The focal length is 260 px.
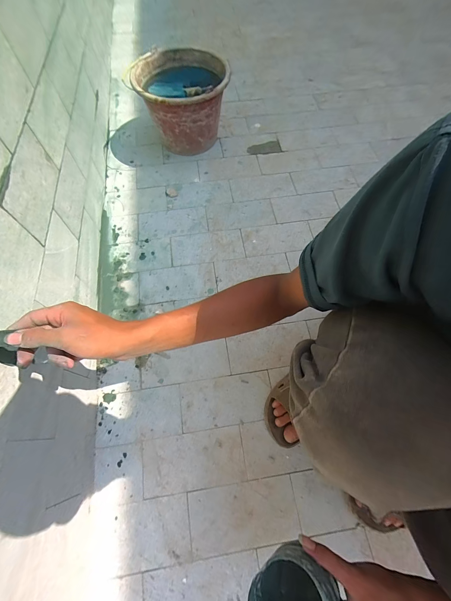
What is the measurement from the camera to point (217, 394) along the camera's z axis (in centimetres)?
55.9

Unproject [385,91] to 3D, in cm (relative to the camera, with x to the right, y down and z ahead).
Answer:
(60.0, -78.5, 96.0)

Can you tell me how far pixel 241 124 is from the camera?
2.949ft

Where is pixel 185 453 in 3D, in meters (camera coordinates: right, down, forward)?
(-0.079, 0.307, 0.513)

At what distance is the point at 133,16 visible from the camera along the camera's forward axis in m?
1.18

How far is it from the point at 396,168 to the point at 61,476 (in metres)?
0.58

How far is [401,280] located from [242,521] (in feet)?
1.70

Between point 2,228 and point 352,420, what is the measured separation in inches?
18.72

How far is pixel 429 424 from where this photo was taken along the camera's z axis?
14.6cm

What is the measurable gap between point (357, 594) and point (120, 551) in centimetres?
39.4

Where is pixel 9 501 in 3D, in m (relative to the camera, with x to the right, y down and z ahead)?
(-0.260, 0.242, 0.309)

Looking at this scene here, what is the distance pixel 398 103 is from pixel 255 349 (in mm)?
1086

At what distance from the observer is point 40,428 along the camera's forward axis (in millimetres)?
378

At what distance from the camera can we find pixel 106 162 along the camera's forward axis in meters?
0.81

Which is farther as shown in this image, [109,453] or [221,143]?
[221,143]

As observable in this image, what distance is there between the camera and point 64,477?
416 millimetres

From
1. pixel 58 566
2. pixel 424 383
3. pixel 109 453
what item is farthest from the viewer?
pixel 109 453

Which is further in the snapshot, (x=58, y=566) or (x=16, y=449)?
(x=58, y=566)

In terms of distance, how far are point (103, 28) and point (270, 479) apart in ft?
5.29

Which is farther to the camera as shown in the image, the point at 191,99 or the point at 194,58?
the point at 194,58

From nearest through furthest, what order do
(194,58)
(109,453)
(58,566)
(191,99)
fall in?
(58,566) < (109,453) < (191,99) < (194,58)

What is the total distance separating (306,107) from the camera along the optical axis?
93.1 centimetres

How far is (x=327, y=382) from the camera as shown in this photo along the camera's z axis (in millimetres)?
184
